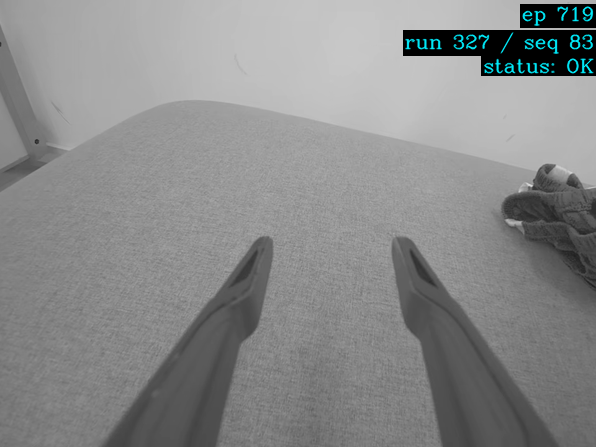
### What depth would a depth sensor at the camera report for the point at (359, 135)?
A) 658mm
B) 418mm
B

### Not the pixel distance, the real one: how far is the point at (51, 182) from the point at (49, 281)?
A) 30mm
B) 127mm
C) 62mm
B

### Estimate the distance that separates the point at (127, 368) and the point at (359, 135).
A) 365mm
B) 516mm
A

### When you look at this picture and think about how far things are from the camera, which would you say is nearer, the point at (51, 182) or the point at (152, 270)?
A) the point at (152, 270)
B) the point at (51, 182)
A

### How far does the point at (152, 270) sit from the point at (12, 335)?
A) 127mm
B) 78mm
B

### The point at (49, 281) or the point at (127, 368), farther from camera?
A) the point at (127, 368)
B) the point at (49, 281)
B

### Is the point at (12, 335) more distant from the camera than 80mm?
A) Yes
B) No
A

